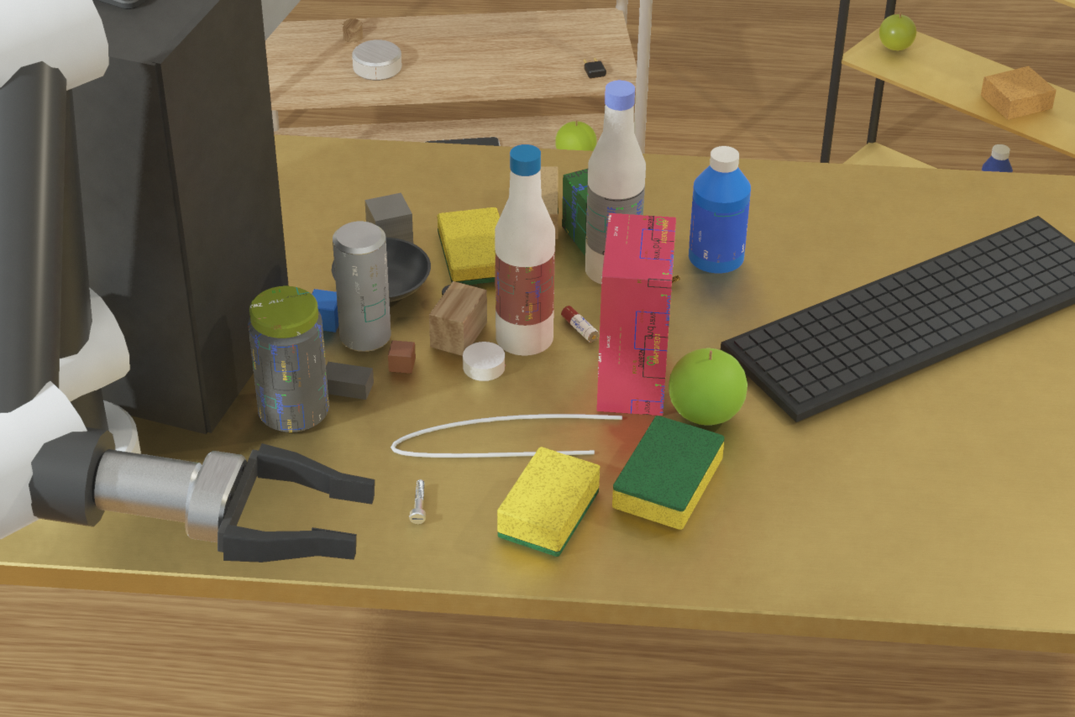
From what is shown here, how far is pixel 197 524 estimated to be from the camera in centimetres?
137.8

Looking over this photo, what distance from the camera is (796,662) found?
8.779ft

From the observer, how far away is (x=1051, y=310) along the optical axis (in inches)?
80.61

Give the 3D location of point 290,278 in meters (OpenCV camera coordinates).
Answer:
(-0.267, -0.087, 2.089)

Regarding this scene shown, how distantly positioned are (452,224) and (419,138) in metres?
1.53

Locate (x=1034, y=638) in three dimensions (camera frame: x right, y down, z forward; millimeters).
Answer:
(442, 249, 1722)

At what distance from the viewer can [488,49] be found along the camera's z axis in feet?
11.27

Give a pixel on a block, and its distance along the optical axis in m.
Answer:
(348, 380), 1.933 m

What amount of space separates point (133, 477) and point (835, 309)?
2.912ft

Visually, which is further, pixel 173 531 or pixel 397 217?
pixel 397 217

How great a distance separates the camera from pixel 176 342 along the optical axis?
1831 mm

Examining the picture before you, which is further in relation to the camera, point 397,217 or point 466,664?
point 466,664

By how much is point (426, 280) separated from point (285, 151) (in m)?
0.30

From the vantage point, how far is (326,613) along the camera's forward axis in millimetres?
2738

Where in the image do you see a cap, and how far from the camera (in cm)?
(484, 361), 196.2 cm

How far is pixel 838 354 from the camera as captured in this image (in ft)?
6.47

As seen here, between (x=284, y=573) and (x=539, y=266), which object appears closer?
(x=284, y=573)

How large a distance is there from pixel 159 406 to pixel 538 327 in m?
0.39

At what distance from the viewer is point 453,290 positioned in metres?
2.00
